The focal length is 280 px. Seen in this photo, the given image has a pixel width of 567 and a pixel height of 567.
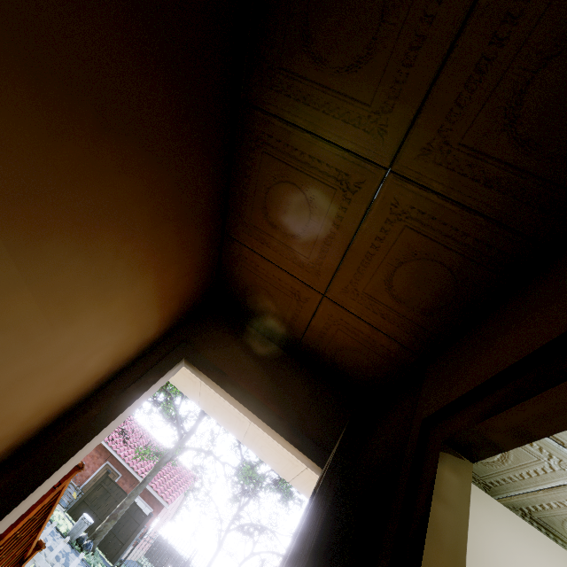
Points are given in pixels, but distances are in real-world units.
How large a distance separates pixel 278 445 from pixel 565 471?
3.18 metres

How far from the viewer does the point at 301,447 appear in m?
2.22

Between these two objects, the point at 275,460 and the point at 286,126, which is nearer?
the point at 286,126

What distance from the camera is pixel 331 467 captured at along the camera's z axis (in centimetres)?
134

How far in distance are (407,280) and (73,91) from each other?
181 centimetres

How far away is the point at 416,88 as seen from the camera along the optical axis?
4.12ft

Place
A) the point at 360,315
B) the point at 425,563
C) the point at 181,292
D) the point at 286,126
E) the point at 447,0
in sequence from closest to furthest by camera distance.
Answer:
the point at 425,563
the point at 447,0
the point at 286,126
the point at 360,315
the point at 181,292

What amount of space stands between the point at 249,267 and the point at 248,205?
0.57 m

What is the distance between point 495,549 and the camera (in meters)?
2.07

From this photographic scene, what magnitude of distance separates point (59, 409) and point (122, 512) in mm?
18756

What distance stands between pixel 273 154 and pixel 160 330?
5.54 feet

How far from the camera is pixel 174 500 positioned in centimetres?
2225

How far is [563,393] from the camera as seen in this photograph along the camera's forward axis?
35.9 inches

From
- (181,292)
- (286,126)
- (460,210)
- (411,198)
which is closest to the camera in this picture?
(460,210)

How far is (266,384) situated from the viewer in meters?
2.52

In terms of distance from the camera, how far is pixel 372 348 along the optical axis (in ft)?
7.17

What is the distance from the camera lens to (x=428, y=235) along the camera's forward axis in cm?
155

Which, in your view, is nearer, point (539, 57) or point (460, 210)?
point (539, 57)

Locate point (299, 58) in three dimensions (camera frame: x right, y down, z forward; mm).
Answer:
(79, -1147, 1442)

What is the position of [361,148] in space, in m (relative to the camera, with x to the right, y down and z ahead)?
(0.41, -0.72, 1.50)

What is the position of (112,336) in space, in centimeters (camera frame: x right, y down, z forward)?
(-116, 36, 193)

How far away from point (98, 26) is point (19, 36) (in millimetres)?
257

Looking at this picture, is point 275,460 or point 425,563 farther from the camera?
point 275,460
